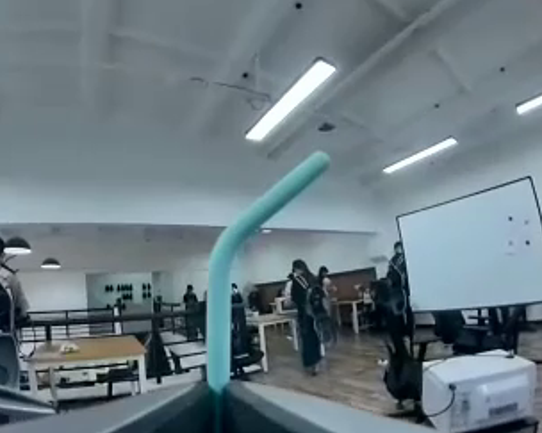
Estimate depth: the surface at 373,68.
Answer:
306.9 centimeters
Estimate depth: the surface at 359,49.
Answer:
291.8 centimeters
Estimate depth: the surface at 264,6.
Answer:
227.2 centimeters
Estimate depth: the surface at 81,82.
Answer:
262.0 centimeters
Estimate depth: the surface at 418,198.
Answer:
514.8 centimeters
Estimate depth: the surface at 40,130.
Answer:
274.3 centimeters
